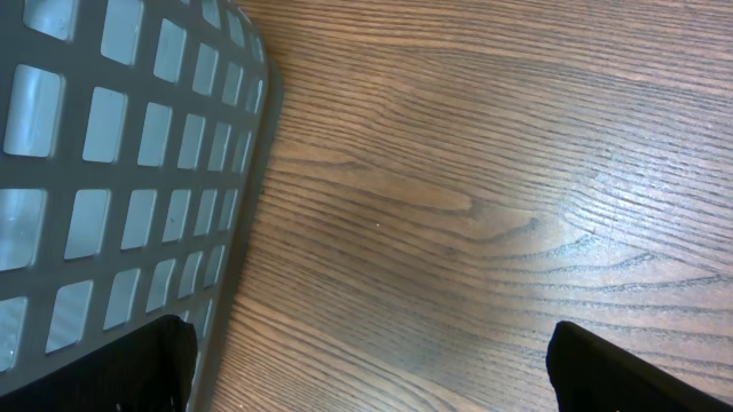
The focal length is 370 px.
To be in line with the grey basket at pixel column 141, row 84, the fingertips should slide 3 inches left.
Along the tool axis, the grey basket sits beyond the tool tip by 3 inches.
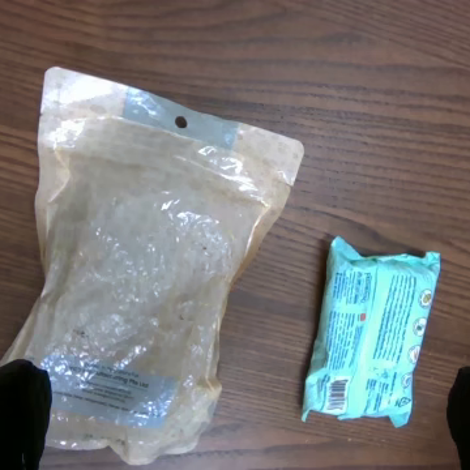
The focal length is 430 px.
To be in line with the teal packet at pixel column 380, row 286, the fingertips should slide 4 inches right.
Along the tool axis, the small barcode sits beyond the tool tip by 6 inches.
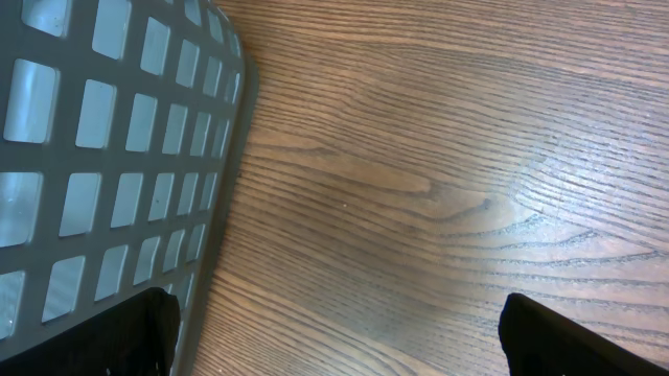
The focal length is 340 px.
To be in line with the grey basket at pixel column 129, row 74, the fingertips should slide 3 inches left.
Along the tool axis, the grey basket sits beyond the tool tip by 3 inches.
